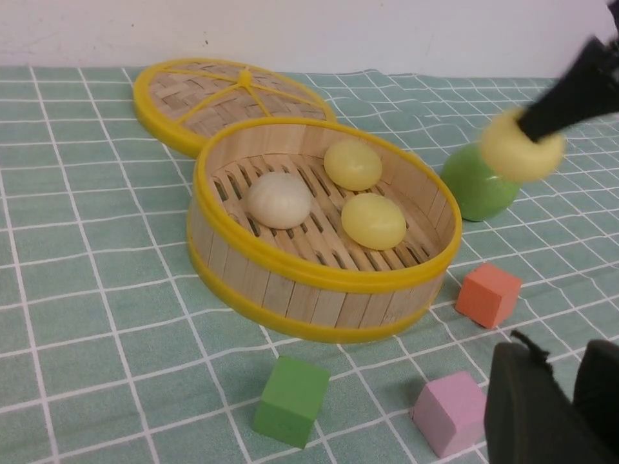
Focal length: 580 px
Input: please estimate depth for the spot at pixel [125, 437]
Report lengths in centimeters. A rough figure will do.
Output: 33 cm.
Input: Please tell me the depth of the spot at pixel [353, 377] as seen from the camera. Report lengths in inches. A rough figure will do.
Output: It's 16 in away.
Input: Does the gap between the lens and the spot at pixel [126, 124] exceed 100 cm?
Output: No
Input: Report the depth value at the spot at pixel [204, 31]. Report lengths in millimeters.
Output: Maybe 703 mm.
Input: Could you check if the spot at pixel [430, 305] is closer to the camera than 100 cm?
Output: Yes
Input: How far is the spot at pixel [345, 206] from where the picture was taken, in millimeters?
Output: 483 mm or so.
